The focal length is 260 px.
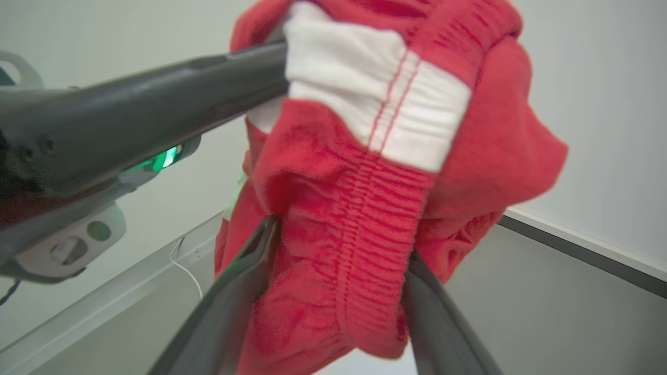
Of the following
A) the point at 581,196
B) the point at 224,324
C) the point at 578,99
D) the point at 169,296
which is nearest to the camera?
the point at 224,324

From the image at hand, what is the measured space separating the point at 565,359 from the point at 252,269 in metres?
0.610

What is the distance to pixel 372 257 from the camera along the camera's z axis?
0.075 metres

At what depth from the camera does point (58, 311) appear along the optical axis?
518mm

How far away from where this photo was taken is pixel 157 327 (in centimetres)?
58.6

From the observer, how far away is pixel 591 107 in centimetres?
41.7

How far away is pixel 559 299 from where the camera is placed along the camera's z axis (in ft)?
1.661

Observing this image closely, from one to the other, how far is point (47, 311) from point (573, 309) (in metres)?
1.079

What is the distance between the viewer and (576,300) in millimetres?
498

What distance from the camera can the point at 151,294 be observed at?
0.664 m

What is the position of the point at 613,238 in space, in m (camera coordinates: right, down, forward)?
(0.567, 0.060, 0.489)

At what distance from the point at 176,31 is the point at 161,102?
67.7 cm

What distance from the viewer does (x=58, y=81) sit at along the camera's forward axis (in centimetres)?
43.5

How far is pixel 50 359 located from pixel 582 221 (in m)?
1.215

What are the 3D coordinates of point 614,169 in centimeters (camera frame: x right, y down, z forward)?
(50.6, -7.1, 43.4)

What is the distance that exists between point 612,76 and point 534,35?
139mm

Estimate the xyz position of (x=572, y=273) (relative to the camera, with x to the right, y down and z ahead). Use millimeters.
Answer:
(523, 140, 539)

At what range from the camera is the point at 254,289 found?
0.269ft

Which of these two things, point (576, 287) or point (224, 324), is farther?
point (576, 287)

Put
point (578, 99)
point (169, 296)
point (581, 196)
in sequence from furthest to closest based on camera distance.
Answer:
1. point (169, 296)
2. point (581, 196)
3. point (578, 99)

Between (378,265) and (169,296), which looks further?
(169,296)

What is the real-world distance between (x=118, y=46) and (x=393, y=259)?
2.317 ft

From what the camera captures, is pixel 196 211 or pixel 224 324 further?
pixel 196 211
